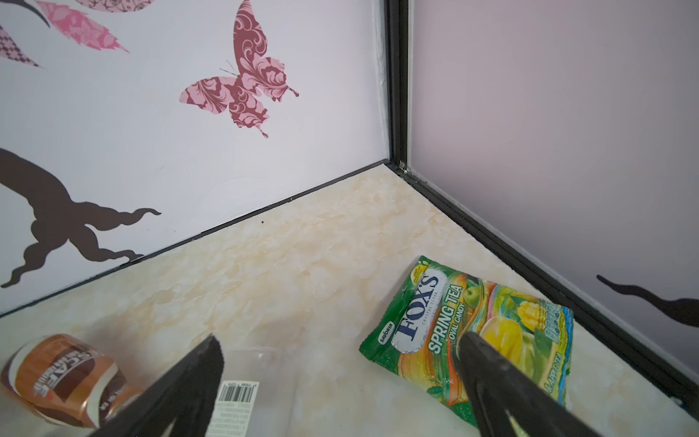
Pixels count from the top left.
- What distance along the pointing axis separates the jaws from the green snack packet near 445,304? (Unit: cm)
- 11.6 centimeters along the approach axis.
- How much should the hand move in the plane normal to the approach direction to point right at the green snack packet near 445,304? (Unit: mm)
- You'd move 109 millimeters to the right and 104 millimeters down.
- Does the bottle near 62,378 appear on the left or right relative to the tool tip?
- The answer is left.
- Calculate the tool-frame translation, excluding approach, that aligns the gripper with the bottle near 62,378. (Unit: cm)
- The alignment correction needed for the bottle near 62,378 in the end effector's frame is 26.1 centimeters to the left and 15.3 centimeters down.
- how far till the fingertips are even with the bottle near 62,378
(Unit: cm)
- Roughly 8.0 centimeters.
